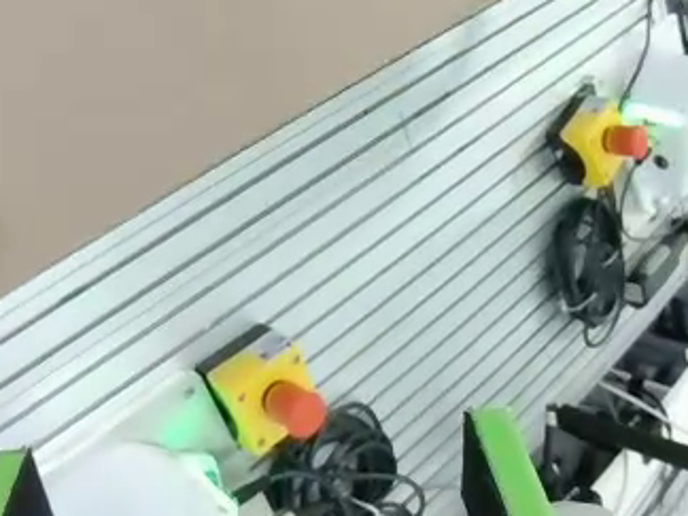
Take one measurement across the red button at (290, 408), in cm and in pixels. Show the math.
True size ≈ 4.9 cm
Edge pixels: (266, 396), (321, 423)
Size in pixels = √((321 - 266)² + (423 - 396)²) = 61 px
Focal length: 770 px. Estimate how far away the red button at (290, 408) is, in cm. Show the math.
Depth = focal length × true size / size in pixels = 770 × 4.9 / 61 = 61.9 cm
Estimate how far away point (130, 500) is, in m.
0.54
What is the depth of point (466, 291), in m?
0.81
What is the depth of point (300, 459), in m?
0.70
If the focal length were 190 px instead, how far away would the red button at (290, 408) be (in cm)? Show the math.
Depth = focal length × true size / size in pixels = 190 × 4.9 / 61 = 15.3 cm
